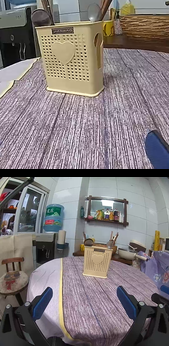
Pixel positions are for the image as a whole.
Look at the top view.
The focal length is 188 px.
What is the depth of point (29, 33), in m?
0.991
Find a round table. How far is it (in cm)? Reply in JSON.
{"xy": [100, 126], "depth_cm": 28.9}
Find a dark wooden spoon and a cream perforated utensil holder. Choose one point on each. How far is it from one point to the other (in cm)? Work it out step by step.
Dark wooden spoon: at (41, 17), depth ≈ 38.6 cm
Cream perforated utensil holder: at (73, 58), depth ≈ 38.5 cm
Offset across the image ≈ 11.4 cm
Depth offset = 38.6 − 38.5 = 0.1 cm
Total distance = √(offset across the image² + depth offset²) = √(11.4² + 0.1²) = 11.4 cm
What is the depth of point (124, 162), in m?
0.210
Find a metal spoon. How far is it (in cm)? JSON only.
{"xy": [94, 12], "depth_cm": 37.0}
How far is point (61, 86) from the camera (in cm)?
43.0
